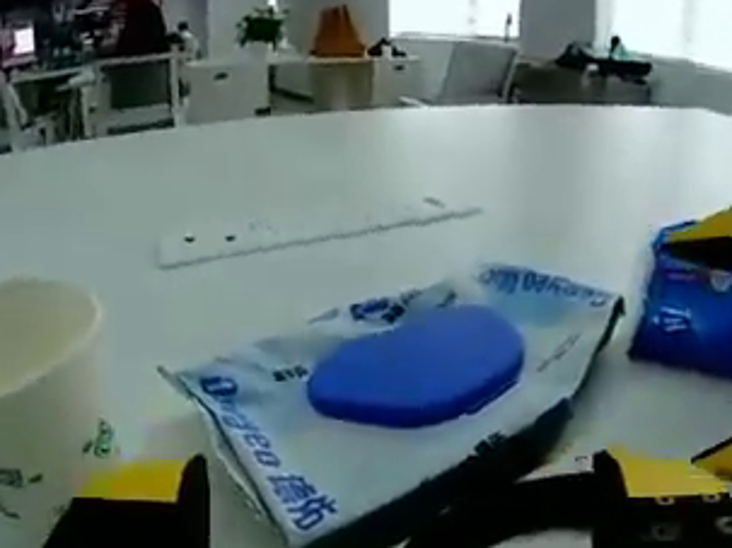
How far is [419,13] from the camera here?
401.1 cm

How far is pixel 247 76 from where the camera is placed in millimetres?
2960

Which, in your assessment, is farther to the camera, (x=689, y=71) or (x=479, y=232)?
(x=689, y=71)

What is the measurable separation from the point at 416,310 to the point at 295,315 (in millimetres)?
76

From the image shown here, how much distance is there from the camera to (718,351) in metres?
0.23

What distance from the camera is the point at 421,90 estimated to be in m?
3.27

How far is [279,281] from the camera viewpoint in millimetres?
354

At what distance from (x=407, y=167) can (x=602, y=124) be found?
1.926ft

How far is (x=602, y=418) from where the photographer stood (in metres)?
0.21

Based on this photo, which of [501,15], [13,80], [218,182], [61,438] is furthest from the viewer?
[501,15]

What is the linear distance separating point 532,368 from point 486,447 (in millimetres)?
56

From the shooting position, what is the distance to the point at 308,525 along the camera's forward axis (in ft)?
0.51

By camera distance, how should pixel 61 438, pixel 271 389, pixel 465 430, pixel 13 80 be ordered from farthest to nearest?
pixel 13 80 → pixel 271 389 → pixel 465 430 → pixel 61 438

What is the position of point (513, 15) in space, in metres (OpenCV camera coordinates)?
(0.974, -1.734, 3.029)

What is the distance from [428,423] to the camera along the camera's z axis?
7.84 inches

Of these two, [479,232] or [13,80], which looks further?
[13,80]

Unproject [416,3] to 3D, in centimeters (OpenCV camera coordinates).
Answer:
(40.6, -234.9, 400.5)

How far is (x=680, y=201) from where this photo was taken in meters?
0.50

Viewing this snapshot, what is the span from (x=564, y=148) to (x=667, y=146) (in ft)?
0.79

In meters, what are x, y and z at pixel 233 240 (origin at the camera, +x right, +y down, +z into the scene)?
(-0.112, -0.027, 0.420)

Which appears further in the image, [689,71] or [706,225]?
[689,71]

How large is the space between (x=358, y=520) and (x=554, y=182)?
0.50m

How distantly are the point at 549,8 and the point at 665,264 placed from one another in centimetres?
307.9
